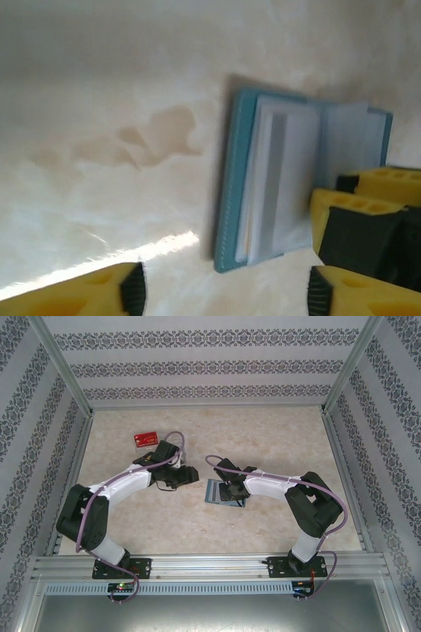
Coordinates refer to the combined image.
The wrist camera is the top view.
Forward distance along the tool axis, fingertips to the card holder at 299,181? 11.9cm
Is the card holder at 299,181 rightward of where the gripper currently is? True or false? true
